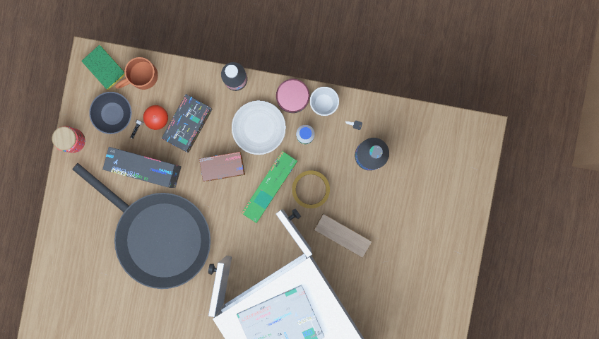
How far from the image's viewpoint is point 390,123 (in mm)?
3582

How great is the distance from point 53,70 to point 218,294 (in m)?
1.47

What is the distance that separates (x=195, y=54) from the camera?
4404mm

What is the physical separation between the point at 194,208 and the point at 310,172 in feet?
0.99

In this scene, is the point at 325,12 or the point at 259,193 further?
the point at 325,12

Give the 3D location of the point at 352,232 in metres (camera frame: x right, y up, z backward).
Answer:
(0.131, -0.155, -3.519)

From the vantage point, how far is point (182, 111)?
11.502 ft

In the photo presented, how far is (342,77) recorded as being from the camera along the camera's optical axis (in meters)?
4.40

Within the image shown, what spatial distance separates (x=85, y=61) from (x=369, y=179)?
77.5 centimetres

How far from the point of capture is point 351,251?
11.548ft

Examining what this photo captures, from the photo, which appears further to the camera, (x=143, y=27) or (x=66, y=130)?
(x=143, y=27)

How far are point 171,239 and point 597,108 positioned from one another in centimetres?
138.2

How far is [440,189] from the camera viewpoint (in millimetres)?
3579

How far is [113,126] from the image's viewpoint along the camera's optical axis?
140.68 inches

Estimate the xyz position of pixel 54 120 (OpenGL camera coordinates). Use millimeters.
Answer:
(-762, 152, -4400)

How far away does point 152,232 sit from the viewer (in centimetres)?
357.3
